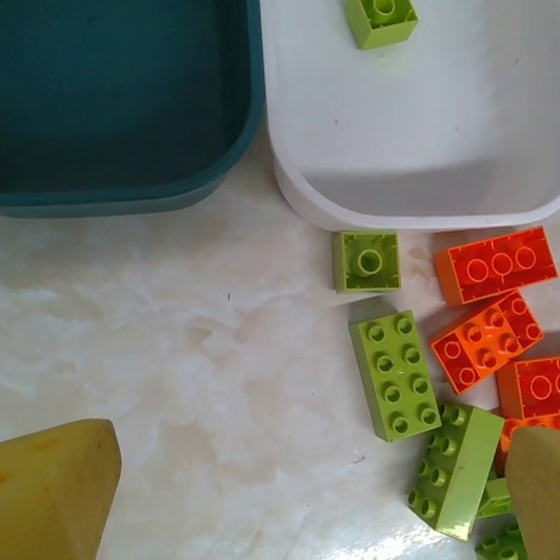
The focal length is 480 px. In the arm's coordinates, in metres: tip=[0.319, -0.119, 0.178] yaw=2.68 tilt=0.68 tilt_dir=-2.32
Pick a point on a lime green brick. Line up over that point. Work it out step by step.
Lime green brick: pixel (446, 493)
Going straight down, the gripper lands at: (244, 394)
Gap right in the image ≈ 0.098 m
Gap up in the image ≈ -0.046 m
Image right, in the arm's axes = (cos(yaw), sin(yaw)) = (cos(2.68), sin(2.68)) = (-0.895, 0.445)
Image up, in the arm's axes = (-sin(yaw), cos(yaw)) = (-0.445, -0.895)
Move = gap right × image right + gap up × image up = 0.098 × (-0.895, 0.445) + (-0.046) × (-0.445, -0.895) = (-0.067, 0.085) m
Goal = tip + move = (0.319, -0.119) + (-0.067, 0.085) = (0.252, -0.034) m
Distance to move = √((-0.067)² + 0.085²) = 0.108 m
Lined up before moving (within 0.02 m)? 0.108 ≥ 0.02, so no
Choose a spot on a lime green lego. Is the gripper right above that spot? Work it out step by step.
Lime green lego: pixel (387, 344)
Going straight down, the gripper lands at: (244, 394)
Gap right in the image ≈ 0.072 m
Gap up in the image ≈ 0.027 m
Image right, in the arm's axes = (cos(yaw), sin(yaw)) = (cos(2.68), sin(2.68)) = (-0.895, 0.445)
Image up, in the arm's axes = (-sin(yaw), cos(yaw)) = (-0.445, -0.895)
Move = gap right × image right + gap up × image up = 0.072 × (-0.895, 0.445) + 0.027 × (-0.445, -0.895) = (-0.076, 0.008) m
Goal = tip + move = (0.319, -0.119) + (-0.076, 0.008) = (0.243, -0.111) m
Distance to move = √((-0.076)² + 0.008²) = 0.076 m
Lined up (within 0.02 m)? 0.076 ≥ 0.02, so no
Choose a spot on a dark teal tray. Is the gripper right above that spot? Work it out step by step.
Dark teal tray: pixel (102, 96)
Going straight down, the gripper lands at: (244, 394)
Gap right in the image ≈ -0.083 m
Gap up in the image ≈ 0.158 m
Image right, in the arm's axes = (cos(yaw), sin(yaw)) = (cos(2.68), sin(2.68)) = (-0.895, 0.445)
Image up, in the arm's axes = (-sin(yaw), cos(yaw)) = (-0.445, -0.895)
Move = gap right × image right + gap up × image up = -0.083 × (-0.895, 0.445) + 0.158 × (-0.445, -0.895) = (0.004, -0.178) m
Goal = tip + move = (0.319, -0.119) + (0.004, -0.178) = (0.323, -0.297) m
Distance to move = √(0.004² + (-0.178)²) = 0.178 m
Lined up (within 0.02 m)? 0.178 ≥ 0.02, so no
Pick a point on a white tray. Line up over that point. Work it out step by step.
White tray: pixel (455, 126)
Going straight down, the gripper lands at: (244, 394)
Gap right in the image ≈ 0.124 m
Gap up in the image ≈ 0.162 m
Image right, in the arm's axes = (cos(yaw), sin(yaw)) = (cos(2.68), sin(2.68)) = (-0.895, 0.445)
Image up, in the arm's axes = (-sin(yaw), cos(yaw)) = (-0.445, -0.895)
Move = gap right × image right + gap up × image up = 0.124 × (-0.895, 0.445) + 0.162 × (-0.445, -0.895) = (-0.183, -0.090) m
Goal = tip + move = (0.319, -0.119) + (-0.183, -0.090) = (0.136, -0.209) m
Distance to move = √((-0.183)² + (-0.090)²) = 0.204 m
Lined up before moving (within 0.02 m)? 0.204 ≥ 0.02, so no
